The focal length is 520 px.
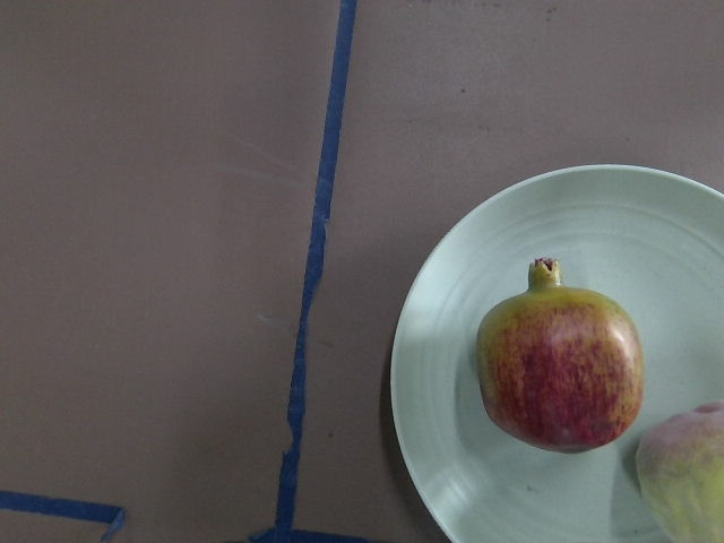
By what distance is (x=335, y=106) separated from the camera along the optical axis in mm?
321

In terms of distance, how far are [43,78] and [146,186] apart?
0.10 meters

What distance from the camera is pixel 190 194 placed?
31.8cm

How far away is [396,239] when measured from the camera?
30.8cm

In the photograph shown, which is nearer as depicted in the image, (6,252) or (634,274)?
(634,274)

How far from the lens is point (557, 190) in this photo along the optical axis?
28.2 cm

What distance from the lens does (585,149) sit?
12.16 inches

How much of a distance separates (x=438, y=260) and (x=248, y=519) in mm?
178

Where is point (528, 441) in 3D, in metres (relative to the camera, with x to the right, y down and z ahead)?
(0.072, 0.075, 0.229)

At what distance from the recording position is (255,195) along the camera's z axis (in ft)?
1.04

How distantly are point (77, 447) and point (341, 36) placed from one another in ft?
0.96

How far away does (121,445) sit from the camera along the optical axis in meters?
0.30

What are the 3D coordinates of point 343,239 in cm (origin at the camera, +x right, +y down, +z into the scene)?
(-1.2, -1.8, 30.9)

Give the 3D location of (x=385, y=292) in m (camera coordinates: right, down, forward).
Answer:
(0.013, 0.013, 0.304)

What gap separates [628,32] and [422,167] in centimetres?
15.2

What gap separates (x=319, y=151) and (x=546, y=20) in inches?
6.37

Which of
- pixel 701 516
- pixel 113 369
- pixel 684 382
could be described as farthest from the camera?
pixel 113 369

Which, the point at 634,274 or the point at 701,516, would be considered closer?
the point at 701,516

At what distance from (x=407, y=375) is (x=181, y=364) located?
13.3cm

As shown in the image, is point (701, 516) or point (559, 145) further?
point (559, 145)

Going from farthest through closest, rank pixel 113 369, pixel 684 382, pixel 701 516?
pixel 113 369
pixel 684 382
pixel 701 516

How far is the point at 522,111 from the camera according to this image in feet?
1.03

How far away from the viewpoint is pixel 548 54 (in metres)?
0.32
